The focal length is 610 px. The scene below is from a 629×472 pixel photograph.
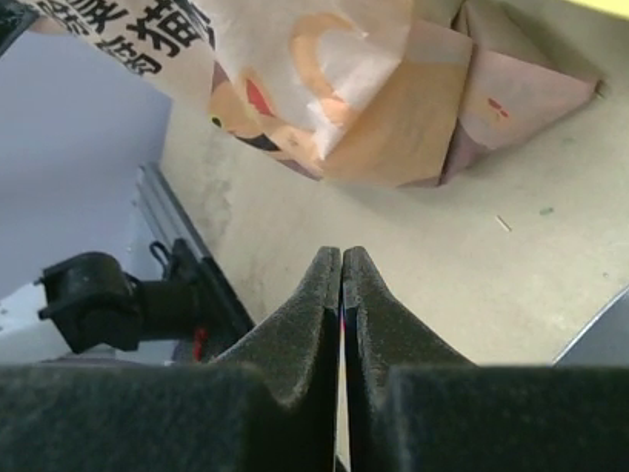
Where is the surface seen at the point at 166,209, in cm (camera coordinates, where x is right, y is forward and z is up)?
(-18.7, 77.7, 3.4)

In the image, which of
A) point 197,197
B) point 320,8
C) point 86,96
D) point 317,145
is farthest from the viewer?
point 86,96

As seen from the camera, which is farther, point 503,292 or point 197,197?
point 197,197

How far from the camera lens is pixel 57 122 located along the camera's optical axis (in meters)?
0.778

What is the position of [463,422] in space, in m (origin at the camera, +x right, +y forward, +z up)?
(0.008, 0.033, -0.010)

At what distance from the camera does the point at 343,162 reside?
0.899 ft

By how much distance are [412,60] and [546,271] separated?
0.404 feet

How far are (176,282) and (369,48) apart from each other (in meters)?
0.469

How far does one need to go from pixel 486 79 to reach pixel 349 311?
19.9cm

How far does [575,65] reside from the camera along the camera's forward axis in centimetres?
27.4

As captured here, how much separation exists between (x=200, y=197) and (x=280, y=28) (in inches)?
19.29

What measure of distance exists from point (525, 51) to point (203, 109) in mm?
158

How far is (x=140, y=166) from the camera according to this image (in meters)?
0.859

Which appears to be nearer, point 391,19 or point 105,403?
point 105,403

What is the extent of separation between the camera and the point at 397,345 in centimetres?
8.7

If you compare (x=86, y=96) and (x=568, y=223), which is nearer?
(x=568, y=223)

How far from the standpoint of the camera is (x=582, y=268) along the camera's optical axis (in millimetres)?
272

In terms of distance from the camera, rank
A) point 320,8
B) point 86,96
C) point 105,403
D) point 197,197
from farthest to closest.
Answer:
1. point 86,96
2. point 197,197
3. point 320,8
4. point 105,403

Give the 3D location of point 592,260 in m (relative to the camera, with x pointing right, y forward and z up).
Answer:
(0.126, 0.267, -0.011)

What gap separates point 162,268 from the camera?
2.518 ft

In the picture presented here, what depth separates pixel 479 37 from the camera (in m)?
0.255

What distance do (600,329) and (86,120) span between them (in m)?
0.718

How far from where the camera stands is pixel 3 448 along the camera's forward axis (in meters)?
0.034
